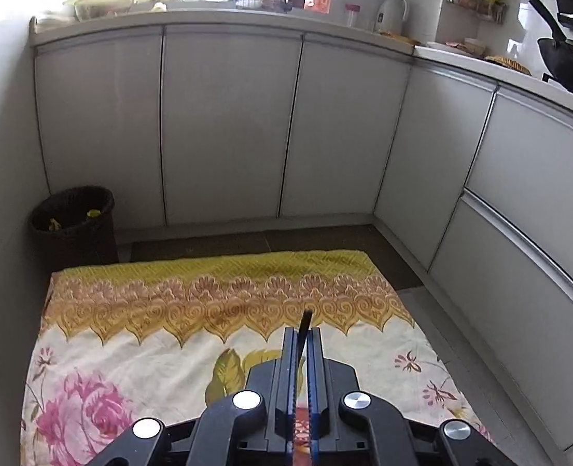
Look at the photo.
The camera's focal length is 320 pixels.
Query: Quick check: how far is pixel column 444, row 375 from pixel column 171, row 283? Use inches.
Result: 17.6 inches
Query: how far is pixel column 241, row 81 from pixel column 428, row 278 in real life
Use inches.
Result: 33.8 inches
Query: is pixel column 444, row 375 more distant from the lens than pixel column 241, row 81
(Y/N)
Result: N
Query: is the camera less than 18 inches away from pixel column 262, row 90
(Y/N)
Result: N
Query: What's the z-distance of pixel column 226, row 376 from the camera? Use inches.
Result: 14.7 inches
Query: Give the 3D distance separating pixel column 262, row 90 and pixel column 226, row 376. Use inches.
Result: 30.8 inches
